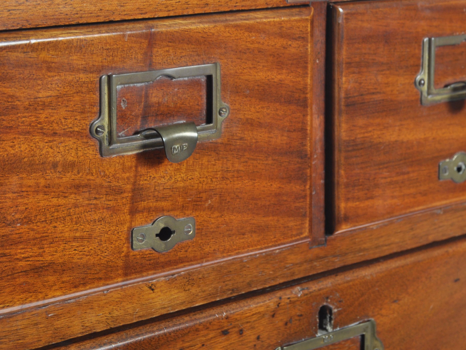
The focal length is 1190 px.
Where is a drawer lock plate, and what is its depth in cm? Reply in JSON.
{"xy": [163, 233], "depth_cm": 74.7}
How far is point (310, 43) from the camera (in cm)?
77.3
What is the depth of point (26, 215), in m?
0.691
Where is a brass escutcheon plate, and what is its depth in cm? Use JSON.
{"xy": [460, 167], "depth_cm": 86.3}
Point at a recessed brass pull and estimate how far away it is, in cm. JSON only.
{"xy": [163, 133], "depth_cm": 70.7}
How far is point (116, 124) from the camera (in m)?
0.708
